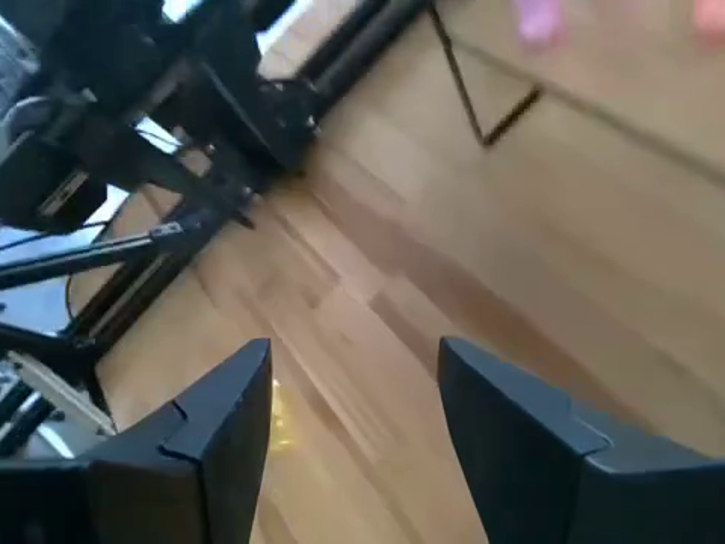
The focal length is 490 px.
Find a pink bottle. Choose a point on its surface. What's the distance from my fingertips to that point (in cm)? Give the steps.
Where the fingertips would meet: at (363, 356), depth ≈ 10.9 cm
Pink bottle: at (542, 23), depth ≈ 29.0 cm
Ahead = object depth − fingertip depth = 29.0 − 10.9 = 18.1 cm
Right of the fingertips ≈ 12.5 cm
Down from the fingertips ≈ -16.7 cm
Straight-line distance = √(ahead² + right² + down²) = √(18.1² + 12.5² + (-16.7)²) = 27.6 cm
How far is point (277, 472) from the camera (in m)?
0.450
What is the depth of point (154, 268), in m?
0.618
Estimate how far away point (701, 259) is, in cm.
34.8
